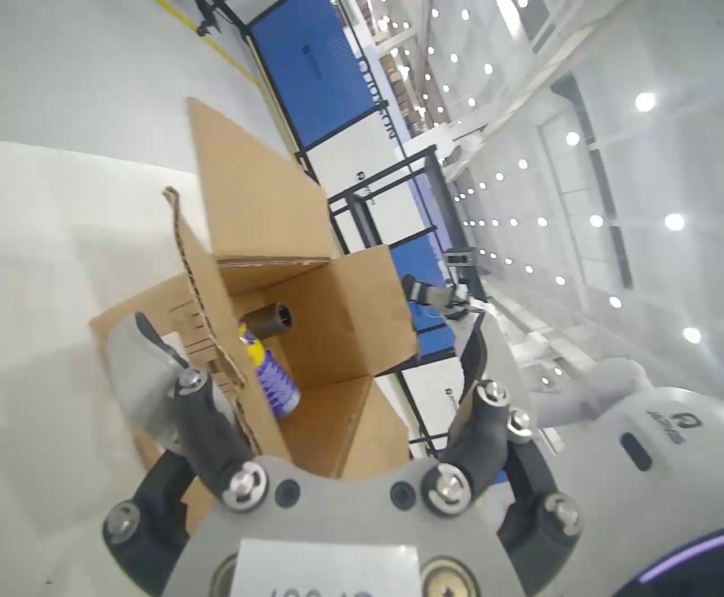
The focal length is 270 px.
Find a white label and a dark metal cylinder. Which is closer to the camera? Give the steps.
White label: pixel (270, 569), depth ~ 4.6 cm
Dark metal cylinder: pixel (272, 320), depth ~ 40.1 cm
Comparison: 4.6 < 40.1
Closer: white label
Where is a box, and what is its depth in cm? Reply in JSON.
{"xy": [267, 216], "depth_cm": 27.2}
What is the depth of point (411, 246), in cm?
311.5
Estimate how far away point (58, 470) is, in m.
0.187
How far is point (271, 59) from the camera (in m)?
2.801
